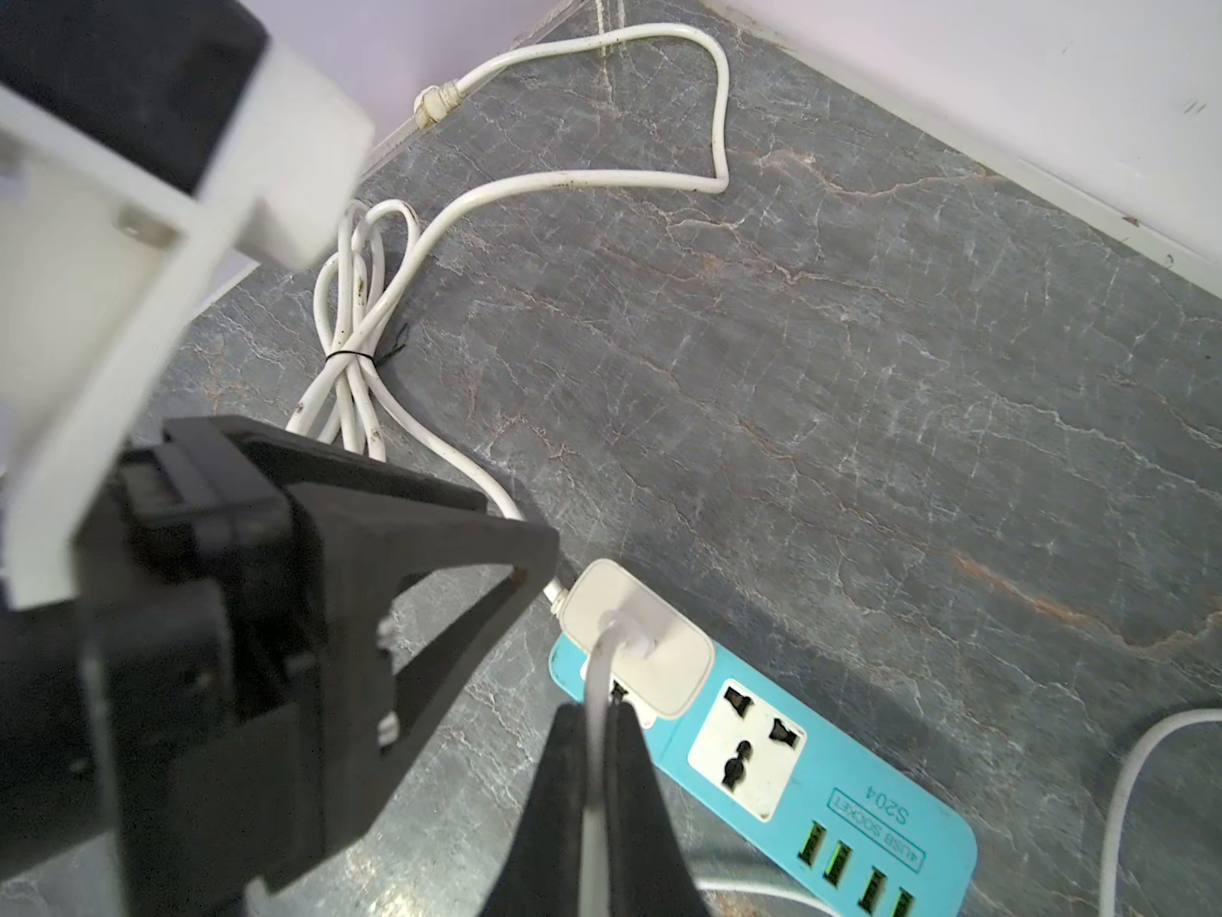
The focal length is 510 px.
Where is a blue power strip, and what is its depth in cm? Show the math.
Location: (869, 842)
Opposite edges: (773, 859), (857, 743)
Size in the image = √((857 - 773)² + (859 - 743)²) = 143 px
Physical size ≈ 4.6 cm
Depth = focal length · physical size / size in the image = 510 · 4.6 / 143 = 16.4 cm
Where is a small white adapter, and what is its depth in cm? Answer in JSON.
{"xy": [686, 663], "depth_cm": 16.9}
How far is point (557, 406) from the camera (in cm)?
27.1
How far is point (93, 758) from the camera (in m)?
0.069
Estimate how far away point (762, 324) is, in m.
0.272
